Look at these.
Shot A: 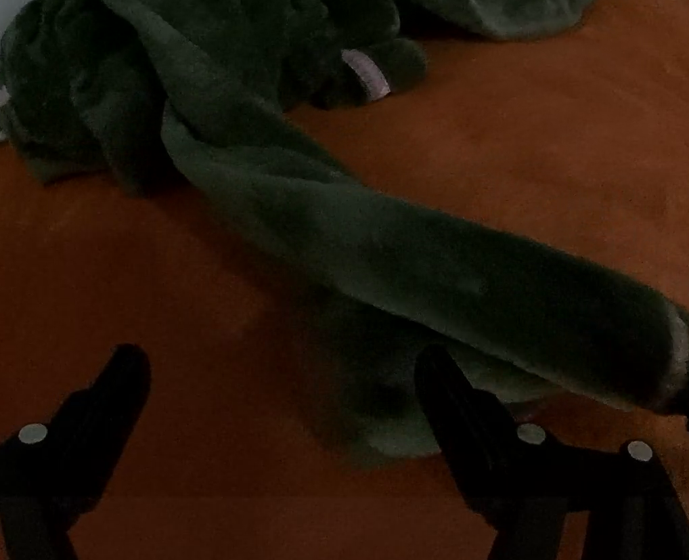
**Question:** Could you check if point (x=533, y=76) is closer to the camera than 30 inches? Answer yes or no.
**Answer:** Yes

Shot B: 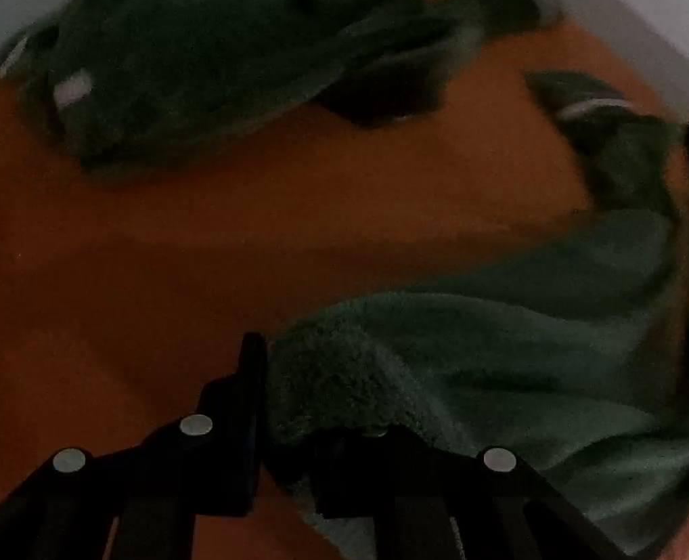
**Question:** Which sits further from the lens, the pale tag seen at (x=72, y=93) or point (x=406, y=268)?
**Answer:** Point (x=406, y=268)

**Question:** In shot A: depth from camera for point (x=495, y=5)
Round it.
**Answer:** 12 inches

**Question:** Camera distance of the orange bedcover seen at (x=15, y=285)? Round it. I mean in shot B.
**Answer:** 9 inches

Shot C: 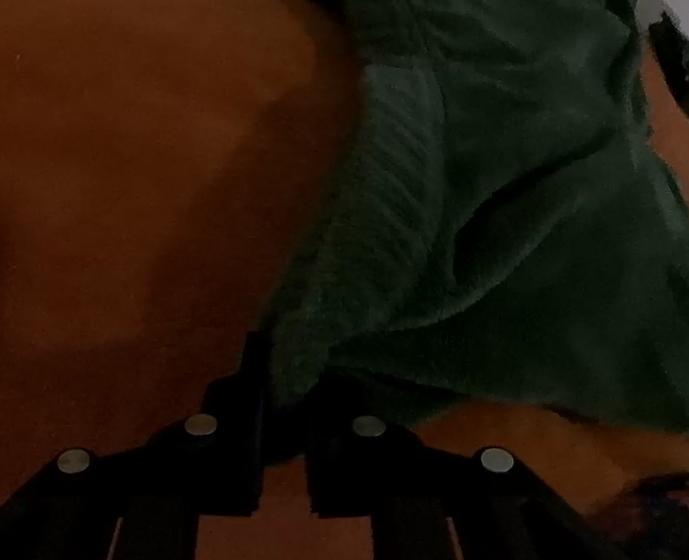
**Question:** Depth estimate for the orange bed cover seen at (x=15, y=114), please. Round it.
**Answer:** 5 inches

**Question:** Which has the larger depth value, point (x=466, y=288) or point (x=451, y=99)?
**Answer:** Point (x=451, y=99)

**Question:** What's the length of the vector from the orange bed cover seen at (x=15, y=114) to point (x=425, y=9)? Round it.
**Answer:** 10 inches

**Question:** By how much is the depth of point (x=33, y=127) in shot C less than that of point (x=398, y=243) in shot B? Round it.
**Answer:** 7 inches

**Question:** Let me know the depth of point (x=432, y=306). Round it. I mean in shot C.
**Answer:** 6 inches

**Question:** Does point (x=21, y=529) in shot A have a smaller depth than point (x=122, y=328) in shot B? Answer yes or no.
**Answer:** Yes

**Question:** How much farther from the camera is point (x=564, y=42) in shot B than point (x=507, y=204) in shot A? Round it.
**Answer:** 12 inches

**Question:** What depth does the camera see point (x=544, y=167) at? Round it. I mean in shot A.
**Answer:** 10 inches

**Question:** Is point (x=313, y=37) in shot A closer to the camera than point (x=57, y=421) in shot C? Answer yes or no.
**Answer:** No

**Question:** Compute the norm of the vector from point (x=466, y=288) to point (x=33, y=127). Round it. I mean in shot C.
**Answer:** 8 inches

